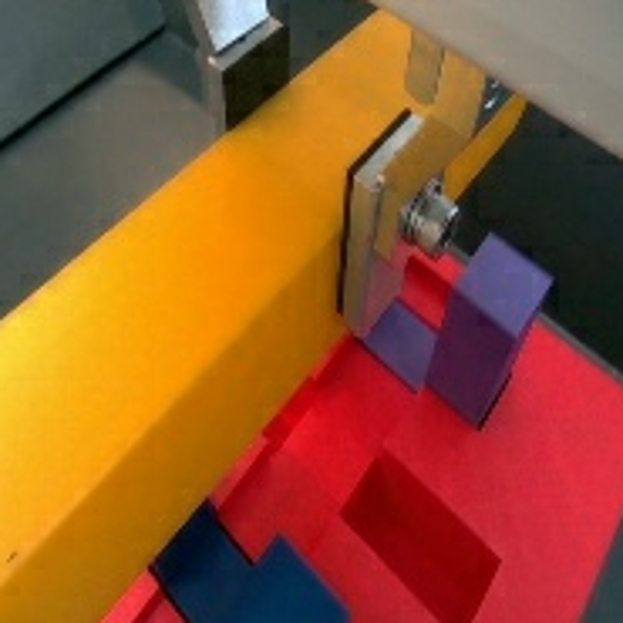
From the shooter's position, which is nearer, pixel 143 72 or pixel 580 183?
pixel 580 183

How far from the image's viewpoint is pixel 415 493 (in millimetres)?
247

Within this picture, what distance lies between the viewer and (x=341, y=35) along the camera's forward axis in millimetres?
350

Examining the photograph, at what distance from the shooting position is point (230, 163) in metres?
0.13

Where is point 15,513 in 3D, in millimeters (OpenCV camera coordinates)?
(-49, 25, 83)

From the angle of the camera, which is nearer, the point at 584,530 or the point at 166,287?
the point at 166,287

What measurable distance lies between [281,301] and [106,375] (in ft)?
0.12

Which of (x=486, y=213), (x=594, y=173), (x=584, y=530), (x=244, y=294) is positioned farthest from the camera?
(x=486, y=213)

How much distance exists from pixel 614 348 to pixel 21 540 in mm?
341

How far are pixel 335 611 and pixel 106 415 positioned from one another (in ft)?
0.31

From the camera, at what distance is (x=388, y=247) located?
11.6cm

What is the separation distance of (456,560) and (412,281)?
0.12 m

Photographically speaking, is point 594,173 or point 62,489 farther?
point 594,173

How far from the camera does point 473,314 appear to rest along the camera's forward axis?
219mm

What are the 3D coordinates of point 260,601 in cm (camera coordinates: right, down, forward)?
(-1.6, 6.7, 15.7)

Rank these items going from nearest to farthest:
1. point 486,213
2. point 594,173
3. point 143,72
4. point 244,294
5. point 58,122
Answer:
point 244,294 < point 594,173 < point 486,213 < point 58,122 < point 143,72

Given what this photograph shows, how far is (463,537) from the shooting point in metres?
0.23

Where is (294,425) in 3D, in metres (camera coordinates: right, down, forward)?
(-0.009, 0.046, 0.281)

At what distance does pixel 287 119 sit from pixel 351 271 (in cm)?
3.8

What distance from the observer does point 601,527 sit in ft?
0.76

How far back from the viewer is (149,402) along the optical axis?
0.310 feet

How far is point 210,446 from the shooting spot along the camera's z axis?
0.11 m

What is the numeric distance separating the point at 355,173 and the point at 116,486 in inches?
2.56
